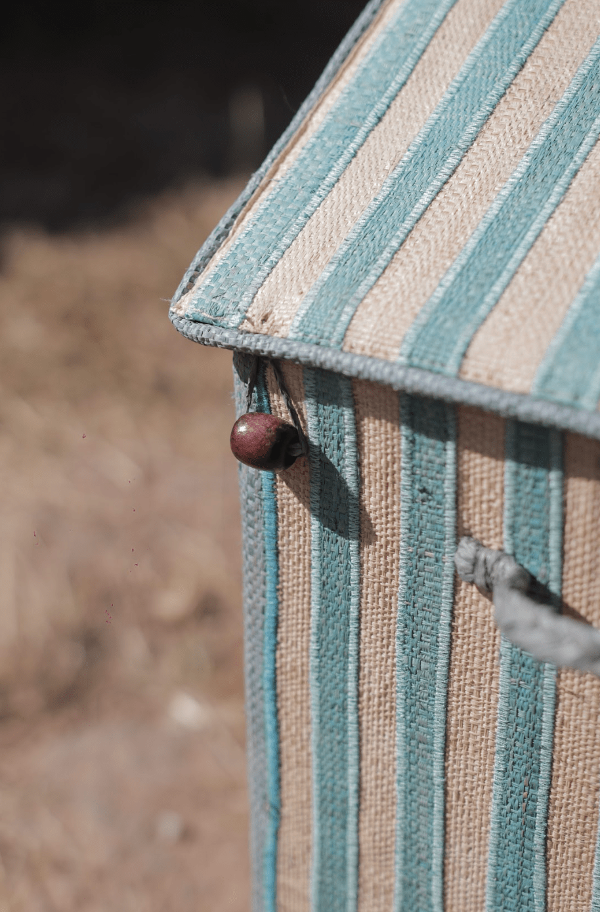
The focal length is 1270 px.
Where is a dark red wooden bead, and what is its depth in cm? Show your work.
Position in the image: (264, 441)
Endpoints: (232, 430), (299, 454)
Apparent size = sqrt((299 - 232)^2 + (454 - 430)^2) = 71 px
Physical size ≈ 1.9 cm
Depth = focal length * physical size / apparent size = 1270 * 1.9 / 71 = 34.0 cm
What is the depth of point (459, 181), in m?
0.34
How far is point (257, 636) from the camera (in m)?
0.40
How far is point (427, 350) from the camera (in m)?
0.31
